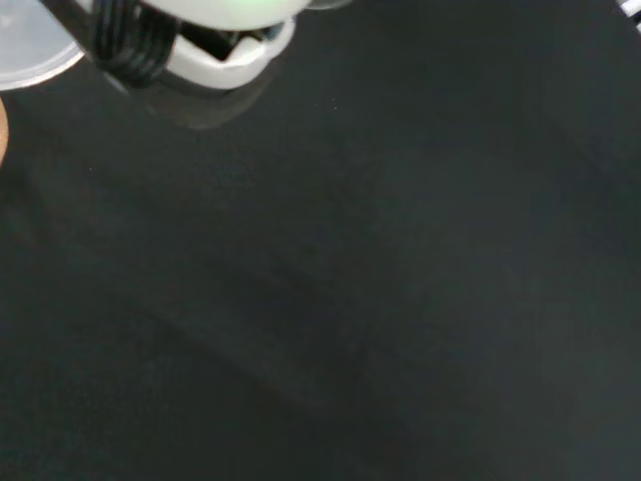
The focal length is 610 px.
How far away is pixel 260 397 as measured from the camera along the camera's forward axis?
34.8 centimetres

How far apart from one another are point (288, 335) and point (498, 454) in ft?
0.642

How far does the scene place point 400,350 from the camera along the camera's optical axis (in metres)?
0.422

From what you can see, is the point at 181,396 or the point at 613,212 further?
the point at 613,212

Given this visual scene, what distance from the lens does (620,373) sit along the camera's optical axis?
22.92 inches

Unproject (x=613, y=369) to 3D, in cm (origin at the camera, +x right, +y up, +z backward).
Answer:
(27.1, -12.0, -57.7)

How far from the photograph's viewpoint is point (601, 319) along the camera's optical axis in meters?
0.590

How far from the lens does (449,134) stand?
526 mm

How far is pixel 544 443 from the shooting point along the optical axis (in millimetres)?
486

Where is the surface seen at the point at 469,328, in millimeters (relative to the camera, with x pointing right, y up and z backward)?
(112, -67, -472)

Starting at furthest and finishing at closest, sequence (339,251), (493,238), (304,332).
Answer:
(493,238)
(339,251)
(304,332)

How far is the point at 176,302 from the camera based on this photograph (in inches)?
13.11

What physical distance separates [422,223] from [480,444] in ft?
0.546

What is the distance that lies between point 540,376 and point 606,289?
0.519ft

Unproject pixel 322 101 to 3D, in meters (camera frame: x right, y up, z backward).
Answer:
(-0.001, 0.101, -0.443)

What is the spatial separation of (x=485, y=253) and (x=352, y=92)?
17.3cm

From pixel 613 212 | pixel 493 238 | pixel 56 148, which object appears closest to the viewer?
pixel 56 148

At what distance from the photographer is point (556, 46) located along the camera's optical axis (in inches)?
27.37

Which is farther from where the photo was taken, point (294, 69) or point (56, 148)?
point (294, 69)

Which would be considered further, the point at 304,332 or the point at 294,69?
the point at 294,69

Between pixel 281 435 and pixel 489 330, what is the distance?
0.688 feet

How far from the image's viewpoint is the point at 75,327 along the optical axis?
0.980ft

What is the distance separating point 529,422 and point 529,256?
146 millimetres
